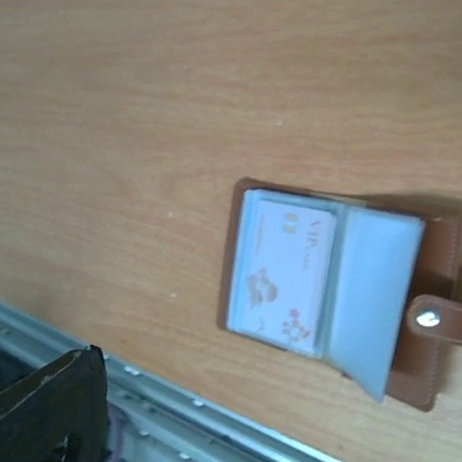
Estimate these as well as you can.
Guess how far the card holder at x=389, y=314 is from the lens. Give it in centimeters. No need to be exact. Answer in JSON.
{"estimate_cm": 25}
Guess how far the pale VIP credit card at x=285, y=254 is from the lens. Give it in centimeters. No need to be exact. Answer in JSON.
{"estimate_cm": 31}
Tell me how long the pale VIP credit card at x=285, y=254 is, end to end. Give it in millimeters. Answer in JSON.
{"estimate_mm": 86}
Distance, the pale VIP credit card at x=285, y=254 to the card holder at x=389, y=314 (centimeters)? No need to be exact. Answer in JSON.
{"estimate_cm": 8}
